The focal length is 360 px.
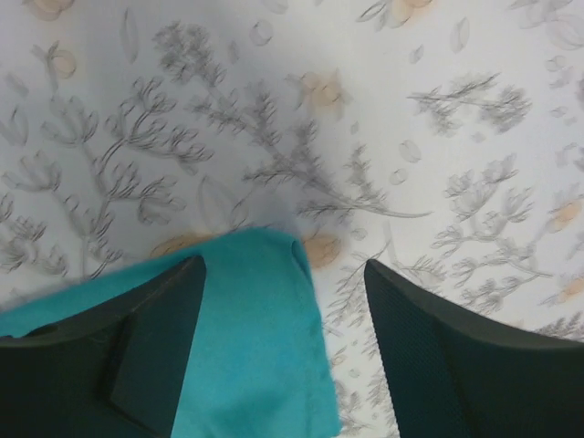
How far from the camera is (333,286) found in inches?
6.77

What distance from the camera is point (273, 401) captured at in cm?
19.1

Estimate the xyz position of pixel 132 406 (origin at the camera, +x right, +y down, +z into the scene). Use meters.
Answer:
(-0.036, 0.044, 0.084)

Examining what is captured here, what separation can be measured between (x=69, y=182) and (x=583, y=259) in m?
0.26

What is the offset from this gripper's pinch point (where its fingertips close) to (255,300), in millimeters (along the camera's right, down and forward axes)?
(-12, 17, 12)

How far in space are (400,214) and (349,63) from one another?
0.228ft

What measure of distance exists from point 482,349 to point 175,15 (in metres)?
0.12

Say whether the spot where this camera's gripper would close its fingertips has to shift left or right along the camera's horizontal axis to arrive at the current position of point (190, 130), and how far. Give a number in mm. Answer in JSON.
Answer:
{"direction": "left", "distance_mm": 32}

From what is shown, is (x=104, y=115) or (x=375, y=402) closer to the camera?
(x=104, y=115)

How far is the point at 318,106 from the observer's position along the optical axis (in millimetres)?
133

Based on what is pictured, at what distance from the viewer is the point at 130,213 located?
5.37 inches

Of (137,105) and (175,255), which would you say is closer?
(137,105)

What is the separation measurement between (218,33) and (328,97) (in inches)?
1.72

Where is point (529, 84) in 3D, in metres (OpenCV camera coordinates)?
(0.101, -0.057, 0.146)

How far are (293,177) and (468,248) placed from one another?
101mm

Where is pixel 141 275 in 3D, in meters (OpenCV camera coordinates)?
(-0.059, 0.022, 0.147)

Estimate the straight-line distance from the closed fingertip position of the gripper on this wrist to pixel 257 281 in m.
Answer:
0.01

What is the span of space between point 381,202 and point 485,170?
50mm

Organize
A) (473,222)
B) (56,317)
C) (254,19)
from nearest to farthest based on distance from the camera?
(254,19) < (56,317) < (473,222)

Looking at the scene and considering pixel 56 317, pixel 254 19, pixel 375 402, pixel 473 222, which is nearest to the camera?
pixel 254 19

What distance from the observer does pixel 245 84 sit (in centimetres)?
12.5

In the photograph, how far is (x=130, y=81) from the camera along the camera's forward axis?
117mm

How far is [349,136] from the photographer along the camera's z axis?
0.461 ft

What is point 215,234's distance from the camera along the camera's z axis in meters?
0.15

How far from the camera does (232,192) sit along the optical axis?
0.463 feet

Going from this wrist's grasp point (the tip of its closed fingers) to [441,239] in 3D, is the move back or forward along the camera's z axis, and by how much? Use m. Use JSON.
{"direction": "forward", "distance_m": 0.023}
